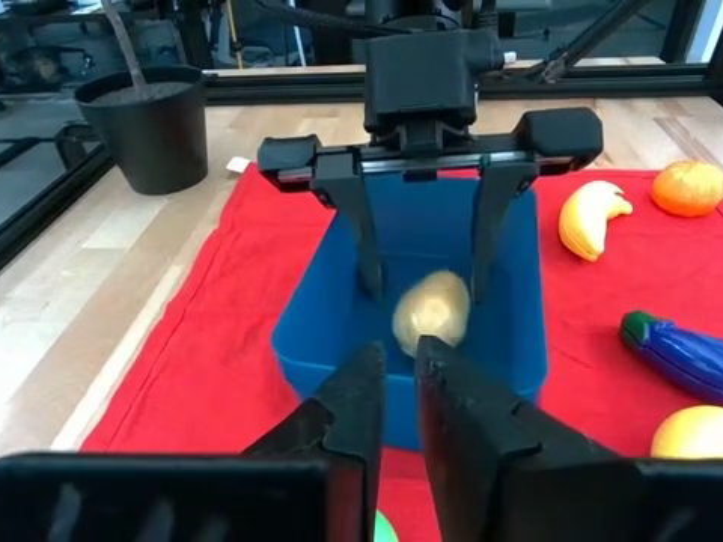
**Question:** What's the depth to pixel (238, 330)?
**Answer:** about 0.328 m

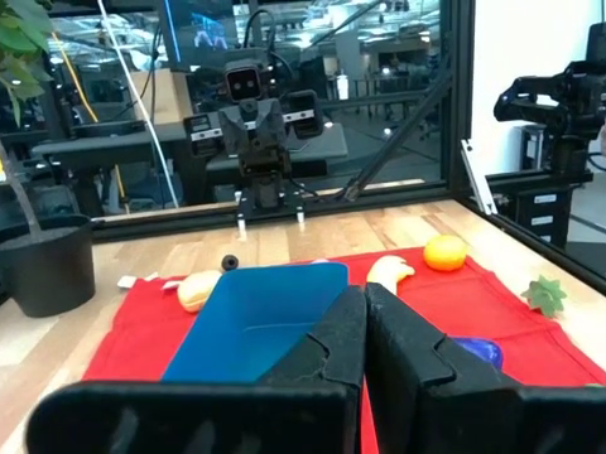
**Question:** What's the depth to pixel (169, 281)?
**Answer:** about 0.552 m

